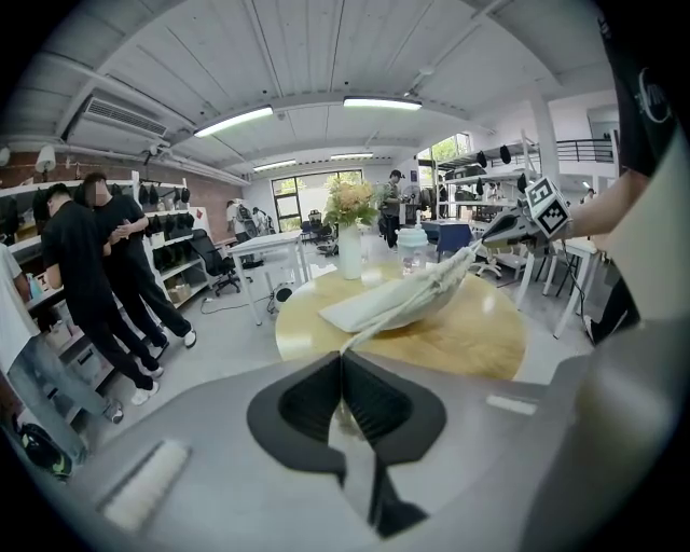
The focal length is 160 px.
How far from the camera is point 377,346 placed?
266 millimetres

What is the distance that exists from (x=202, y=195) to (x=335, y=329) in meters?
4.93

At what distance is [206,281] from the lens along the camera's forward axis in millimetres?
2512

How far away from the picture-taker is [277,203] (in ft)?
17.59

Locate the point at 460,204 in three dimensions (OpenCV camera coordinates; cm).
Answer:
(228.1, -130.4, 255.3)

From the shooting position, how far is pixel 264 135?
2.80 meters

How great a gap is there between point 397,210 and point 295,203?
379.4cm

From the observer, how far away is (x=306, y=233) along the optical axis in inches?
227.90

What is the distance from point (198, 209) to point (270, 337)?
112.05 inches

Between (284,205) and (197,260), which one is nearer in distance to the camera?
(197,260)

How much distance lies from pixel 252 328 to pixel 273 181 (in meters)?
5.41

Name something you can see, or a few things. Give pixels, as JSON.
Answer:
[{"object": "bag", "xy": [404, 301]}]

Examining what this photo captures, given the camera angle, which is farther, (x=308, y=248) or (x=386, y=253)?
(x=308, y=248)

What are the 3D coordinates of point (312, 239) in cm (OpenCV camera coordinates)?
(-109.5, -123.4, 599.2)

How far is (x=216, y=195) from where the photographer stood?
12.195 ft

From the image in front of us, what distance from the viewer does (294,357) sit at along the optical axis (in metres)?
0.26

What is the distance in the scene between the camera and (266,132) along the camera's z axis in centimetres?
268.9

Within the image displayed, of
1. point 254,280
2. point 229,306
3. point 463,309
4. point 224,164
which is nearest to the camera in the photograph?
point 463,309
